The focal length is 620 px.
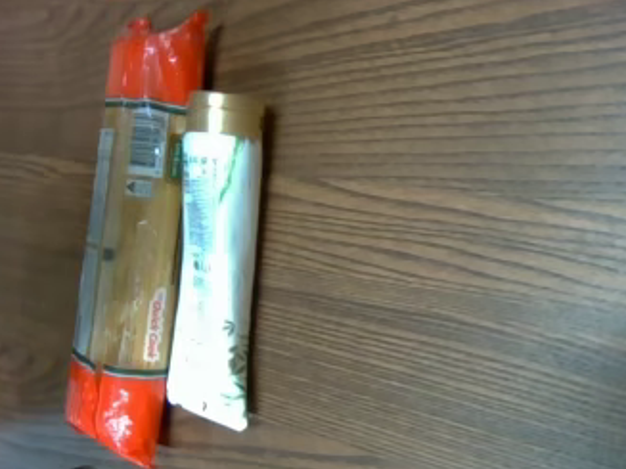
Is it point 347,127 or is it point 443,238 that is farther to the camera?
point 347,127

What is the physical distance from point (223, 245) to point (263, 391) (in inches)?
3.98

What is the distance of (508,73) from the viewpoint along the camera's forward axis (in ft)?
1.121

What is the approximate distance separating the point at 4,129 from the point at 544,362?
0.497m

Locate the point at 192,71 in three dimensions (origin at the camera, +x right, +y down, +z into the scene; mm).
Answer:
(-78, -108, 437)

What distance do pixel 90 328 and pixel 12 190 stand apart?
0.189 metres

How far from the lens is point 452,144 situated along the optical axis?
356mm

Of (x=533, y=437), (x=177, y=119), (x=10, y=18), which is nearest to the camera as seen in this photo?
(x=533, y=437)

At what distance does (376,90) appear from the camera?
38.7cm

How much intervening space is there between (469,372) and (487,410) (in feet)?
0.076

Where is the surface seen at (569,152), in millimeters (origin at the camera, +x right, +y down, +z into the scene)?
(137, -45, 320)

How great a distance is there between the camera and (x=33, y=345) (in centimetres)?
54.6

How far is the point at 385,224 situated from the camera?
37.7cm

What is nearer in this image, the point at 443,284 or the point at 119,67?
the point at 443,284

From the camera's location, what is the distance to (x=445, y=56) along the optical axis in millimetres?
364

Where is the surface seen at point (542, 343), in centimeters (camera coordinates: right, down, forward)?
(12.4, 5.9, 31.9)

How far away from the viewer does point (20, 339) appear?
556 millimetres

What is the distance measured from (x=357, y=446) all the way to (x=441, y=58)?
24.0 cm

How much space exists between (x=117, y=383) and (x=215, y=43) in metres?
0.245

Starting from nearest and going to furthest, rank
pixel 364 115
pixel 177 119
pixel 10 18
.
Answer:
pixel 364 115
pixel 177 119
pixel 10 18

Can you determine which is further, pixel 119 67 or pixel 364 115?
pixel 119 67

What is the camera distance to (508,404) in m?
0.326

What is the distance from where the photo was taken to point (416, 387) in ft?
1.171
